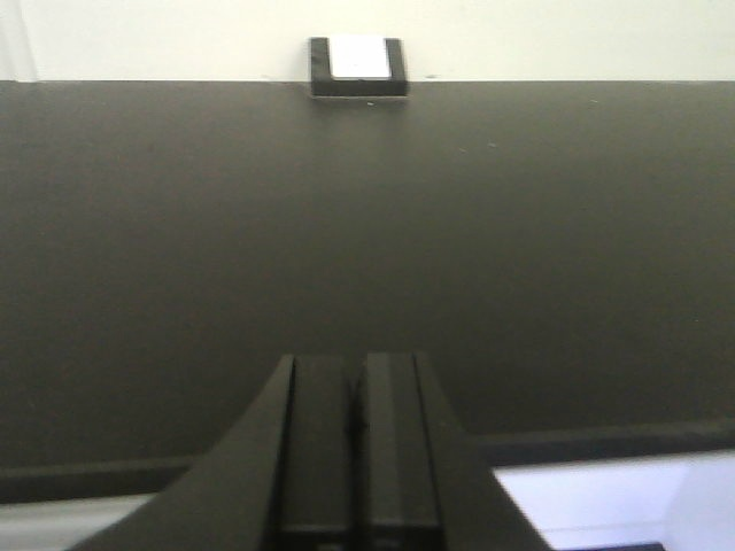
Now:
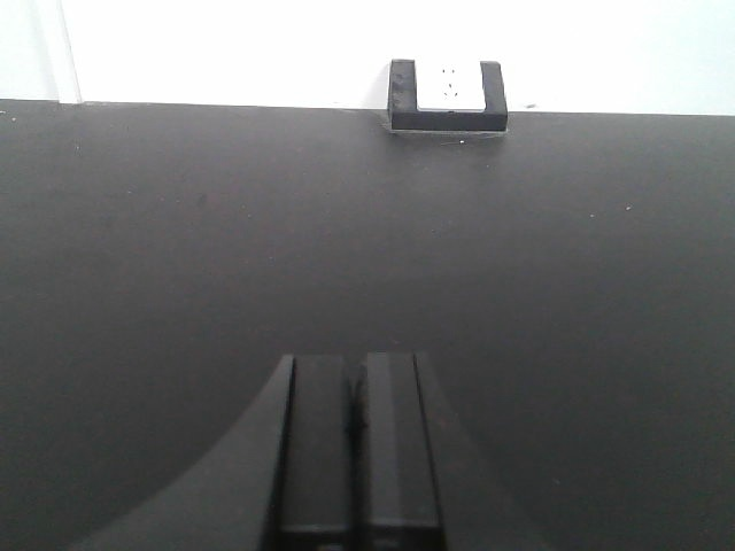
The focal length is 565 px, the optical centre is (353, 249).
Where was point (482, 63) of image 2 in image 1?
[386, 40]
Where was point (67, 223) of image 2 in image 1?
[38, 165]
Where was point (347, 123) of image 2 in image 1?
[274, 92]
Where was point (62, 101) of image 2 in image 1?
[19, 80]
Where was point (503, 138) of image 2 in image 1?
[407, 101]
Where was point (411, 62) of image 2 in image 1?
[325, 39]
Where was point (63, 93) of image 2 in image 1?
[20, 73]
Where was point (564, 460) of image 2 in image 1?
[407, 278]
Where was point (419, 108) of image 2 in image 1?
[334, 77]
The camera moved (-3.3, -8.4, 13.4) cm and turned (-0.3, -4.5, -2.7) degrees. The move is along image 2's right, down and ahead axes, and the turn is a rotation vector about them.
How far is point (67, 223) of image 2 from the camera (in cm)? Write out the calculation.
Match in image 1: (38, 165)
Lens distortion: small
Corrected for the turn = (38, 165) rotated by (0.3, 4.5, 2.7) degrees = (98, 152)
Disparity in y = 152 - 223 = -71 px
Pixels from centre = 152 - 249 = -97 px
Depth = (focal length * move down - pixels from centre * move ahead) / disparity = (565 * (-8.4) - (-97) * 13.4) / (-71) = (-4746 - (-1299.8)) / (-71) = -3446.2 / (-71) = 48.5 cm
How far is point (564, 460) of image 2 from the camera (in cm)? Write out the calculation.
Match in image 1: (407, 278)
Lens distortion: small
Corrected for the turn = (407, 278) rotated by (0.3, 4.5, 2.7) degrees = (451, 279)
Disparity in y = 279 - 460 = -181 px
Pixels from centre = 279 - 249 = 30 px
Depth = (focal length * move down - pixels from centre * move ahead) / disparity = (565 * (-8.4) - 30 * 13.4) / (-181) = (-4746 - 402) / (-181) = -5148 / (-181) = 28.4 cm
